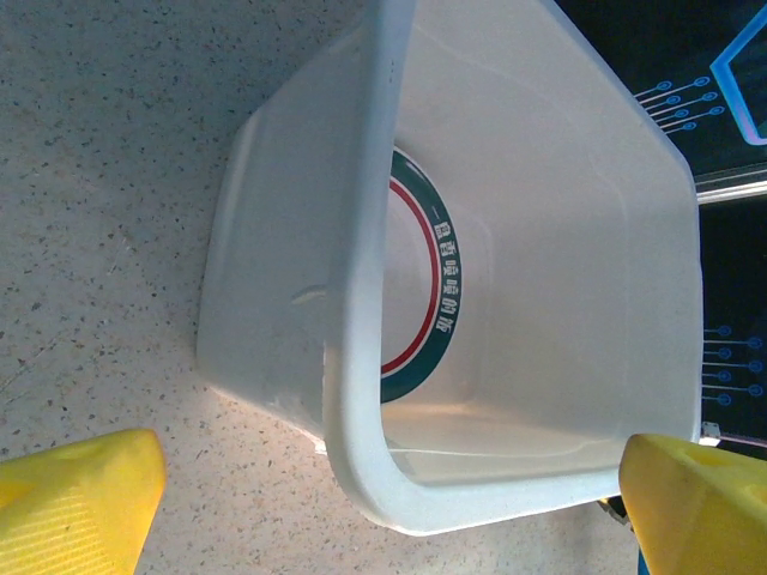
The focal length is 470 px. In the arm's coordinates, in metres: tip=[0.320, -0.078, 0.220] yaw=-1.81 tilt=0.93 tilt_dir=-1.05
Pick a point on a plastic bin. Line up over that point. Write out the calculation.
Plastic bin: at (566, 352)
Going straight down, the gripper lands at: (116, 383)
Gap right in the image ≈ 0.327 m
Gap up in the image ≈ 0.012 m
Image right, in the arm's axes = (cos(yaw), sin(yaw)) = (cos(-1.81), sin(-1.81)) = (-0.237, -0.972)
Image up, in the arm's axes = (-sin(yaw), cos(yaw)) = (0.972, -0.237)
Move = gap right * image right + gap up * image up = 0.327 * (-0.237, -0.972) + 0.012 * (0.972, -0.237) = (-0.066, -0.321) m
Goal = tip + move = (0.320, -0.078) + (-0.066, -0.321) = (0.254, -0.399) m
Distance to move = sqrt((-0.066)^2 + (-0.321)^2) = 0.328 m
Lined up before moving (within 0.02 m)? 0.328 >= 0.02, so no
